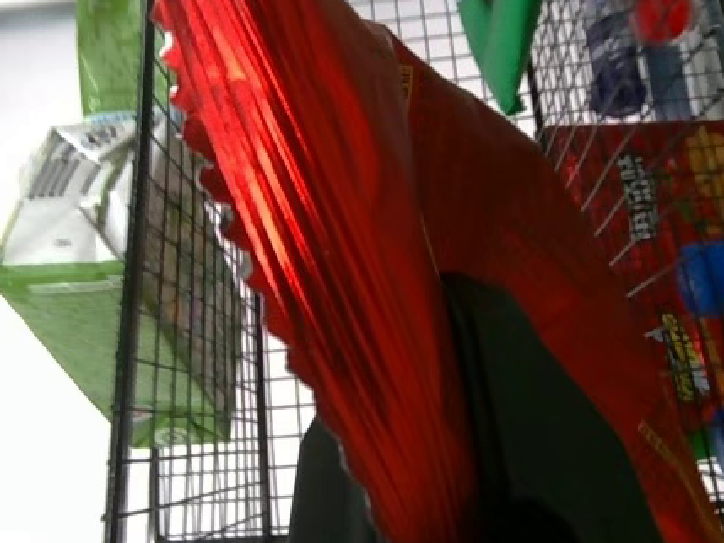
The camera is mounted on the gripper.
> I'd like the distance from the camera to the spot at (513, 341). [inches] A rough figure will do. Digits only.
3
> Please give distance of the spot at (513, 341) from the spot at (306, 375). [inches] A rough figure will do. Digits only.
1
